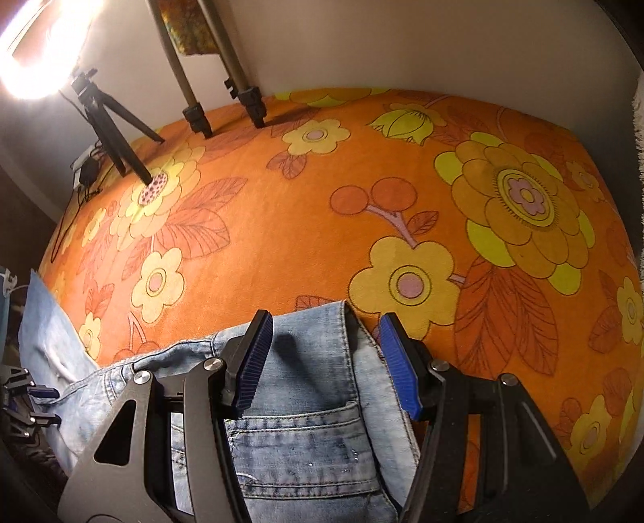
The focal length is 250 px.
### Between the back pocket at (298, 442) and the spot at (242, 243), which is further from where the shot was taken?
spot at (242, 243)

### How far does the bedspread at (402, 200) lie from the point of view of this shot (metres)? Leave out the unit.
0.172

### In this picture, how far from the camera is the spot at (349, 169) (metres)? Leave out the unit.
0.195

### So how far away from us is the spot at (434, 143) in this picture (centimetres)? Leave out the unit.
19.6

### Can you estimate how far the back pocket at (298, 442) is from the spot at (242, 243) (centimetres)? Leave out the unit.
13.9

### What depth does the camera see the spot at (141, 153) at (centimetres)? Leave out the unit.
32.4

